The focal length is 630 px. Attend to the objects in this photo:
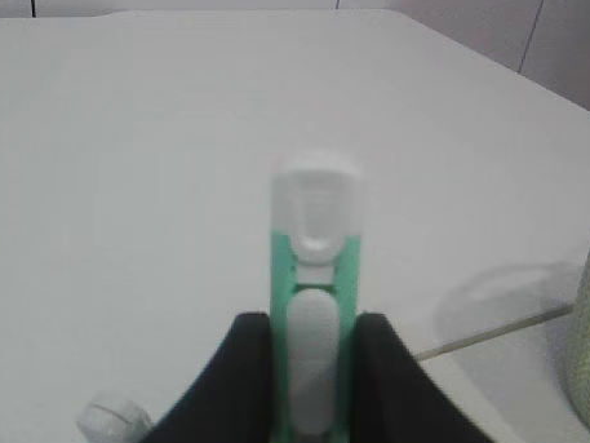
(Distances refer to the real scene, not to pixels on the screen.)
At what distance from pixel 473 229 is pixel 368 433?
1.221 ft

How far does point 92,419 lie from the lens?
0.124 metres

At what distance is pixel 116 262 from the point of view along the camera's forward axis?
1.215ft

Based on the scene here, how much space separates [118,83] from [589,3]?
90.0 centimetres

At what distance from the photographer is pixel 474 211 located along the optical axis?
470mm

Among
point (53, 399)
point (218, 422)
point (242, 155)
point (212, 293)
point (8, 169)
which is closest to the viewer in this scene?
point (218, 422)

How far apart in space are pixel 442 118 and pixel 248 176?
23.4 centimetres

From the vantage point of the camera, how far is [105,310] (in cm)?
33.8

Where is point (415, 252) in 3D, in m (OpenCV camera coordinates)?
(0.079, 0.020, 0.417)

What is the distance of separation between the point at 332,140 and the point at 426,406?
0.463 meters

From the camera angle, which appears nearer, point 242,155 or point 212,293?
point 212,293

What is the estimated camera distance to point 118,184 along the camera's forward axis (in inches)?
17.34

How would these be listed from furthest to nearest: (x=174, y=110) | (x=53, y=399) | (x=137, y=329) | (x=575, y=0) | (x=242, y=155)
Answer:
(x=575, y=0) → (x=174, y=110) → (x=242, y=155) → (x=137, y=329) → (x=53, y=399)

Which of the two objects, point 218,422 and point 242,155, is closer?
point 218,422

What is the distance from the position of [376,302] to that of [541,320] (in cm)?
9.8

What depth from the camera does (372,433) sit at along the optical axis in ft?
0.306

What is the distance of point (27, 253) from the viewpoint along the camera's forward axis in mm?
367

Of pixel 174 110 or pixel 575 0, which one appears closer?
pixel 174 110

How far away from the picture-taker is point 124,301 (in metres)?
0.345

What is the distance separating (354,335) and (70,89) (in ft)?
1.673

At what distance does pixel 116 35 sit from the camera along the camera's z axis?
0.683 m

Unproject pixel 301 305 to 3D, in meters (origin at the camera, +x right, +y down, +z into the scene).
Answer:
(0.001, 0.014, 0.107)

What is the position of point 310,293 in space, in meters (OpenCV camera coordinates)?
(0.003, 0.012, 0.106)
